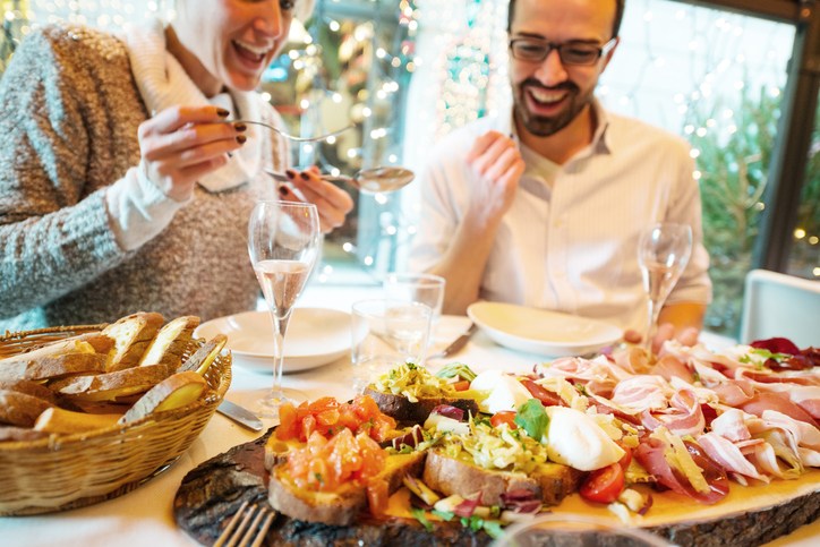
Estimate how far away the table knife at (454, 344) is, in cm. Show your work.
Opposite edges: (433, 358), (475, 324)
True size across the view ≈ 4.8 cm
Size in the image = √((475 - 433)² + (358 - 324)²) = 54 px
Focal length ≈ 760 px
Depth = focal length × true size / size in the image = 760 × 4.8 / 54 = 67.6 cm
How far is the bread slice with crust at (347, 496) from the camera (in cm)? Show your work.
Opposite edges: (268, 479), (421, 465)
True size across the view ≈ 7.6 cm
Size in the image = √((421 - 268)² + (479 - 465)²) = 154 px
Depth = focal length × true size / size in the image = 760 × 7.6 / 154 = 37.5 cm
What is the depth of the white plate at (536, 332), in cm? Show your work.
Opposite edges: (467, 312), (621, 340)
True size across the view ≈ 15.3 cm
Size in the image = √((621 - 467)² + (340 - 312)²) = 157 px
Depth = focal length × true size / size in the image = 760 × 15.3 / 157 = 74.1 cm
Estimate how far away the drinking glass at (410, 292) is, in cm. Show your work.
Opposite edges: (386, 275), (442, 305)
True size across the view ≈ 5.6 cm
Size in the image = √((442 - 386)² + (305 - 275)²) = 64 px
Depth = focal length × true size / size in the image = 760 × 5.6 / 64 = 66.5 cm
